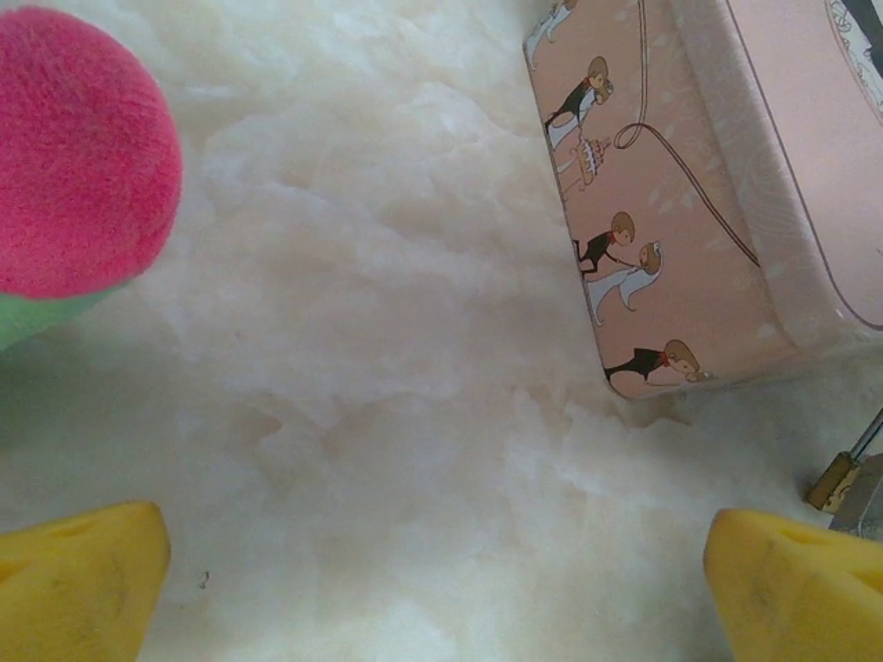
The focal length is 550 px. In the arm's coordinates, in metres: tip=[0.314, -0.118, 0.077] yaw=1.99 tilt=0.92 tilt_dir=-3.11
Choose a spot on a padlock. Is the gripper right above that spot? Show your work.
Padlock: at (831, 480)
Where the gripper would land: (328, 538)
Gap right in the picture ≈ 0.209 m
Gap up in the picture ≈ 0.024 m
Picture right, in the arm's axes = (cos(yaw), sin(yaw)) = (cos(1.99), sin(1.99)) = (-0.407, 0.913)
Picture up, in the arm's axes = (-sin(yaw), cos(yaw)) = (-0.913, -0.407)
Move = gap right × picture right + gap up × picture up = 0.209 × (-0.407, 0.913) + 0.024 × (-0.913, -0.407) = (-0.107, 0.181) m
New position = tip + move = (0.314, -0.118) + (-0.107, 0.181) = (0.207, 0.063) m
Length of the move = √((-0.107)² + 0.181²) = 0.210 m
Lined up (within 0.02 m)? 0.210 ≥ 0.02, so no
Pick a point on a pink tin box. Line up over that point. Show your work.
Pink tin box: at (690, 207)
Where the gripper would land: (328, 538)
Gap right in the picture ≈ 0.092 m
Gap up in the picture ≈ 0.098 m
Picture right, in the arm's axes = (cos(yaw), sin(yaw)) = (cos(1.99), sin(1.99)) = (-0.407, 0.913)
Picture up, in the arm's axes = (-sin(yaw), cos(yaw)) = (-0.913, -0.407)
Move = gap right × picture right + gap up × picture up = 0.092 × (-0.407, 0.913) + 0.098 × (-0.913, -0.407) = (-0.127, 0.044) m
New position = tip + move = (0.314, -0.118) + (-0.127, 0.044) = (0.187, -0.074) m
Length of the move = √((-0.127)² + 0.044²) = 0.134 m
Lined up before moving (within 0.02 m)? 0.134 ≥ 0.02, so no
